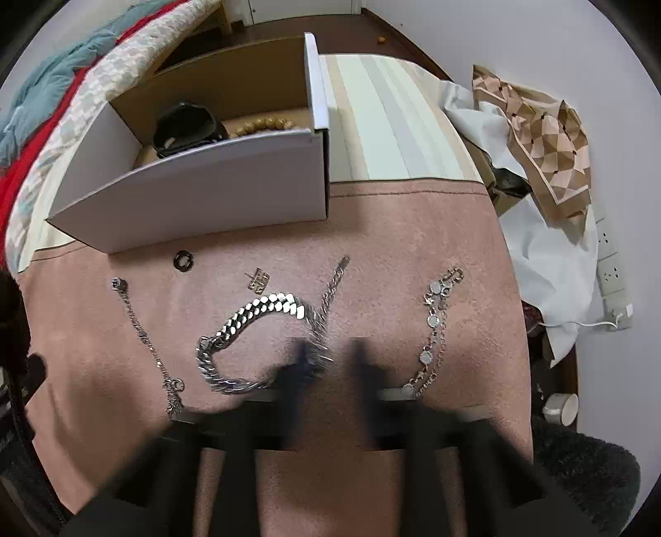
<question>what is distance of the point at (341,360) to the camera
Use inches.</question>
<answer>Approximately 5.0 inches</answer>
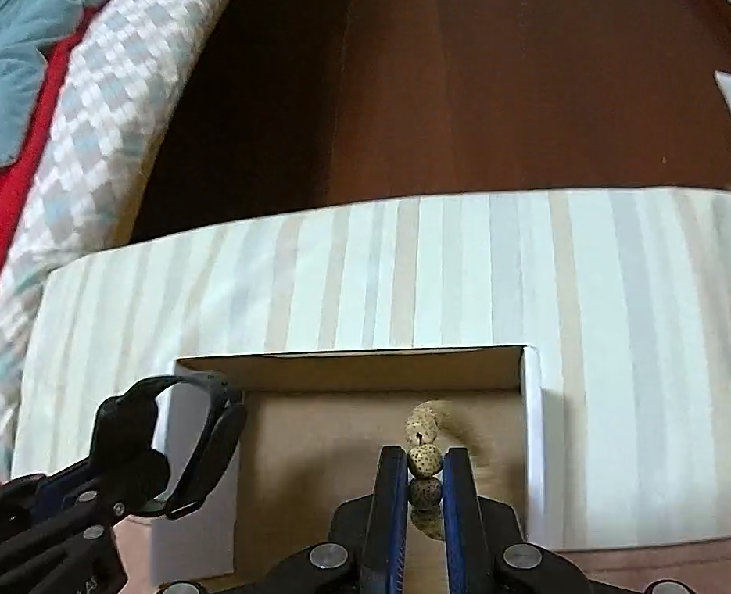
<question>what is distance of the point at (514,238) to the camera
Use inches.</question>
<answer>Approximately 11.0 inches</answer>
